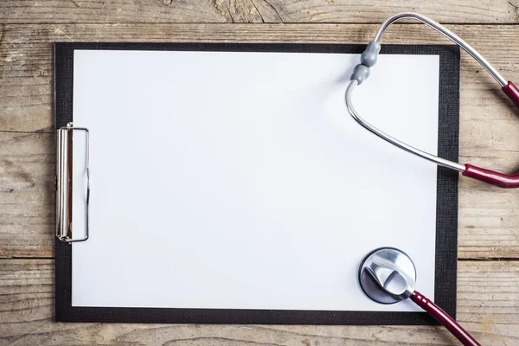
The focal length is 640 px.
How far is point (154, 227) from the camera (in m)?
0.523
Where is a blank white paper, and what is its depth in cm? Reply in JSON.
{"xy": [248, 177], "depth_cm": 52.1}
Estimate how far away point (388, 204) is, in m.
0.521
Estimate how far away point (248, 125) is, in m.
0.520
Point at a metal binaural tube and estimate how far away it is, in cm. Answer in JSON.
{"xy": [444, 33], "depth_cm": 50.1}
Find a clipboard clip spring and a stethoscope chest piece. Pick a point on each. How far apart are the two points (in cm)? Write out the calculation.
Clipboard clip spring: pixel (67, 183), depth ≈ 52.3 cm
Stethoscope chest piece: pixel (387, 275), depth ≈ 51.4 cm
Difference across the image ≈ 26.8 cm
Depth difference = 52.3 - 51.4 = 0.9 cm
Straight-line distance = √(difference across the image² + depth difference²) = √(26.8² + 0.9²) = 26.8 cm
